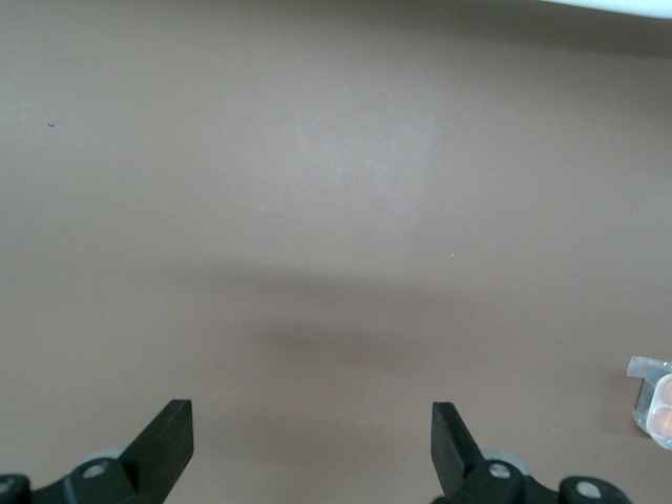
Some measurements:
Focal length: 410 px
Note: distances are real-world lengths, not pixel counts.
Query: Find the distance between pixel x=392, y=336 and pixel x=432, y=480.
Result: ~23 centimetres
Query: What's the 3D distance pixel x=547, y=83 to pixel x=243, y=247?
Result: ~48 centimetres
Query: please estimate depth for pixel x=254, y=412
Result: ~60 centimetres
